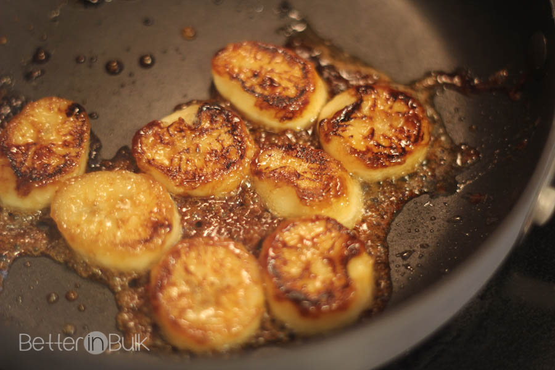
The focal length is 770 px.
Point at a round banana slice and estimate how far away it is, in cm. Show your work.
Location: (117, 219)
Opposite edges: (52, 203), (180, 234)
Span in the image = √((180 − 52)² + (234 − 203)²) = 132 px
True span ≈ 3.5 cm
Depth = focal length × true span / span in the image = 770 × 3.5 / 132 = 20.4 cm
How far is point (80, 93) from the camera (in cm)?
23.7
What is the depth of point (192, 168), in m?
0.215
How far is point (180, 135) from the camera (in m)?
0.220
